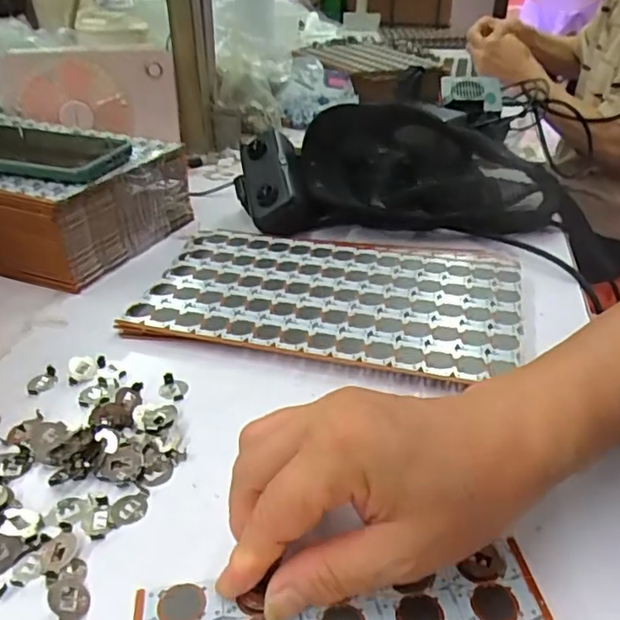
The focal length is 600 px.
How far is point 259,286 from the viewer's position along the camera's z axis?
0.44 m

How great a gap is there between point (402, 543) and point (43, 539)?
0.16 m

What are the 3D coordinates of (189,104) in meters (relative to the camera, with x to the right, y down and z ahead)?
(-0.143, -0.245, 0.721)

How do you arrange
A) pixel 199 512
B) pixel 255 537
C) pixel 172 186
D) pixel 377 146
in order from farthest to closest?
pixel 377 146, pixel 172 186, pixel 199 512, pixel 255 537

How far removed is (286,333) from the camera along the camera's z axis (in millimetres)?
385

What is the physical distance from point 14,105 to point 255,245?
13.49 inches

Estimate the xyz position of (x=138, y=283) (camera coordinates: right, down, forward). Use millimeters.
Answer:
(-139, -21, 493)

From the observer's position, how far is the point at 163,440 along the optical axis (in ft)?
1.04

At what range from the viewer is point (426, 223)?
1.705ft

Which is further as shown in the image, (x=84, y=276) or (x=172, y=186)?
(x=172, y=186)

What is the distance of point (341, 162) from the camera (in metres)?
0.61

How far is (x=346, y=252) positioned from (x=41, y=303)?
0.23 m

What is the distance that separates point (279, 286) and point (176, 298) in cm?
7.4

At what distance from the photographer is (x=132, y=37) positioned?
0.71m

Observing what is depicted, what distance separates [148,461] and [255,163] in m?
0.32

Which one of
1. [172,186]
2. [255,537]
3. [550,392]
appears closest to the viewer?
[255,537]

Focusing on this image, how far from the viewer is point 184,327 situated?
392mm

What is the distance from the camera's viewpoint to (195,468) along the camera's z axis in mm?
303

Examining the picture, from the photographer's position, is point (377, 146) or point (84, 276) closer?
point (84, 276)

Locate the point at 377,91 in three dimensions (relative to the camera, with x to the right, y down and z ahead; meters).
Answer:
(0.100, -0.325, 0.890)

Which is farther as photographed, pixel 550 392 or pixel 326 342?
pixel 326 342

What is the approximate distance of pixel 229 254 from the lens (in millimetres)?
485

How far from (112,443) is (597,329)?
9.86 inches
